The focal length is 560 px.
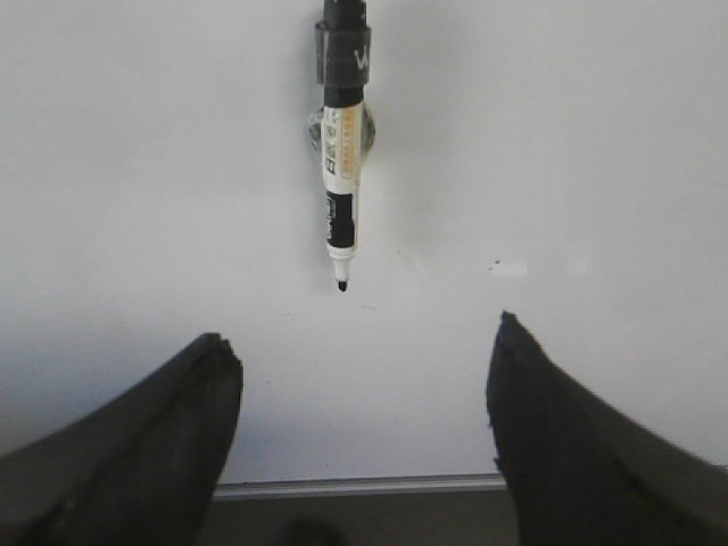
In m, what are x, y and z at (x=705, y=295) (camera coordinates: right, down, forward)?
(0.195, 0.027, 0.322)

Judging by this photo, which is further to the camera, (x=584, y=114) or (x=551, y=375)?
(x=584, y=114)

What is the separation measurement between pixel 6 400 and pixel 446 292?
0.276 meters

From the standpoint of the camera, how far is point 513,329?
11.9 cm

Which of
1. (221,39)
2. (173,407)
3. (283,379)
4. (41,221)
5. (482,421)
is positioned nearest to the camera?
(173,407)

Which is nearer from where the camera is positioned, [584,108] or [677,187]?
[584,108]

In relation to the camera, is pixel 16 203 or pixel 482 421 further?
pixel 482 421

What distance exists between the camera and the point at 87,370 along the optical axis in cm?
33.4

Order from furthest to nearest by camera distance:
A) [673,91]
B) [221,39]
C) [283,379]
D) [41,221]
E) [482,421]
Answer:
[482,421] > [283,379] > [41,221] > [673,91] > [221,39]

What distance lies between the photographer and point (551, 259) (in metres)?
0.305

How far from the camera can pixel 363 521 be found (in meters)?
0.408

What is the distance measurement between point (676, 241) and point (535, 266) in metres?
0.075

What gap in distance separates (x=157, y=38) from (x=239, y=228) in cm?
9.5

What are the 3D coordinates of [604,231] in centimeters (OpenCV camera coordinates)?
(12.6, -0.9, 29.6)

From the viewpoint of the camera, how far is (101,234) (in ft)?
0.934

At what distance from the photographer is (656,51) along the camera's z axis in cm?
24.6

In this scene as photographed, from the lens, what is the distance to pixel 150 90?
24.7 centimetres

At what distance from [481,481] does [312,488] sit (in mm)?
123

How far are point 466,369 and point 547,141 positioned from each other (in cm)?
15.0

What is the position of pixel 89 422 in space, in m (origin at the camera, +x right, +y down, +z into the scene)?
(-0.040, 0.026, 0.083)

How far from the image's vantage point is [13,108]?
0.248m

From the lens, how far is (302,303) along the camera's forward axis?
313 millimetres

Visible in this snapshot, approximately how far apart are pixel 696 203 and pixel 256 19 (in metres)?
0.234
